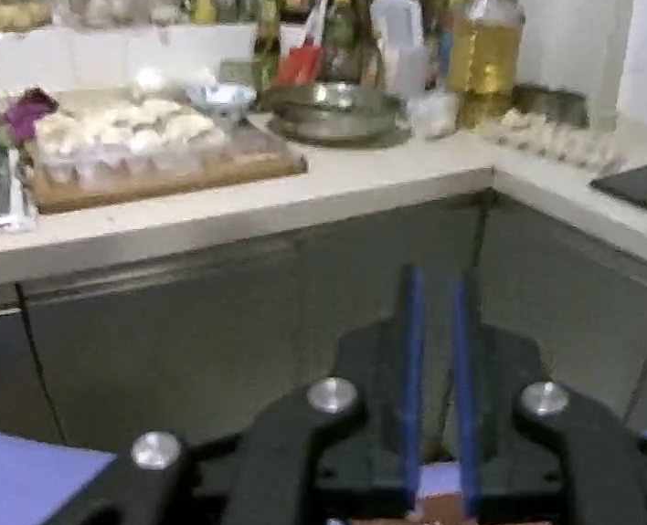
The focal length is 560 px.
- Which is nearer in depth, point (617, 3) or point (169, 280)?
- Closer: point (169, 280)
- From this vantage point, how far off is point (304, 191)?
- Point (304, 191) sits about 0.759 m away.
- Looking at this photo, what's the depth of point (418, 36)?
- The depth is 1.074 m.
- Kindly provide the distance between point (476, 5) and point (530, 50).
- Estimated: 0.270 m.
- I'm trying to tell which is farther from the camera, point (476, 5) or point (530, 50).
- The more distant is point (530, 50).
